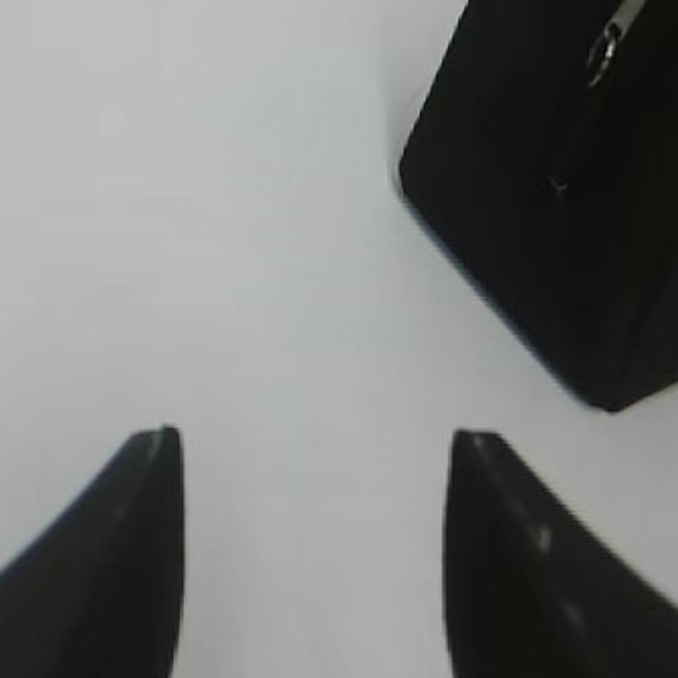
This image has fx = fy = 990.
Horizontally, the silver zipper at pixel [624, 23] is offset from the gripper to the right.
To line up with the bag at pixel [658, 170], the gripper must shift right.
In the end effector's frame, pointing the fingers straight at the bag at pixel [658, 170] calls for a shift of 12 cm to the right and 3 cm down.
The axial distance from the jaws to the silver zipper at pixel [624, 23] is 25 cm.
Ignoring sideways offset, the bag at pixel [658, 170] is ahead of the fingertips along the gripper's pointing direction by 23 cm.
